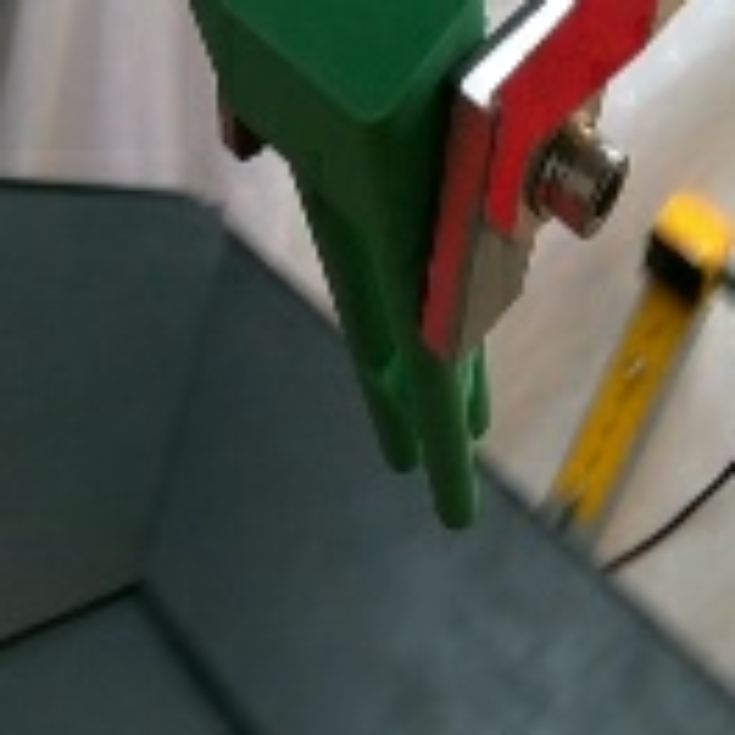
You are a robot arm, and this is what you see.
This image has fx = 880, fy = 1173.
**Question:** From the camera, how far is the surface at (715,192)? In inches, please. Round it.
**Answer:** 24

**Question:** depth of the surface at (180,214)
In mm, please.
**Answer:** 663

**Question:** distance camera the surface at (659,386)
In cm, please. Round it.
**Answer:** 60

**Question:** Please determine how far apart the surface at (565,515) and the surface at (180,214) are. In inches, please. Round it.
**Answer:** 13

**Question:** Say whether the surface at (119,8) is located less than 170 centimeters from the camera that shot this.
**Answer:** yes

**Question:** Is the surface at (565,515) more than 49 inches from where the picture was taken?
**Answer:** no

